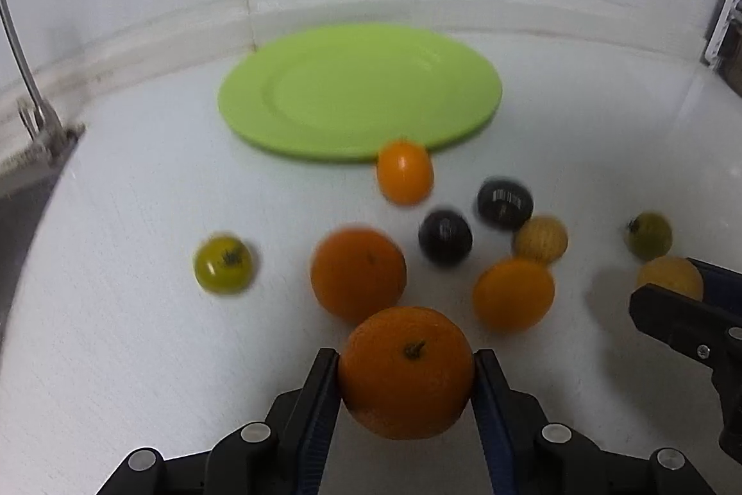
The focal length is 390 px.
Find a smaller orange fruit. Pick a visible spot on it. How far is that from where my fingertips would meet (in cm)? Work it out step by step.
Where the fingertips would meet: at (404, 362), depth: about 13.1 cm
Smaller orange fruit: at (405, 172), depth: about 19.4 cm
Ahead = object depth - fingertip depth = 19.4 - 13.1 = 6.3 cm
Right of the fingertips: about 0.1 cm
Down from the fingertips: about -7.8 cm
Total distance = sqrt(ahead^2 + right^2 + down^2) = sqrt(6.3^2 + 0.1^2 + (-7.8)^2) = 10.0 cm
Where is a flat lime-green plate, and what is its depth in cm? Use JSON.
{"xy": [358, 89], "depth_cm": 28.2}
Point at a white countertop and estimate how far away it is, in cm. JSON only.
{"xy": [538, 112], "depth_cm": 28.8}
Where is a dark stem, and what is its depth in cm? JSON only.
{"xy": [414, 350], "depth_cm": 9.6}
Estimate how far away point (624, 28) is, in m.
0.419
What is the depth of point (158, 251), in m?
0.188
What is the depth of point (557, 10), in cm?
38.7
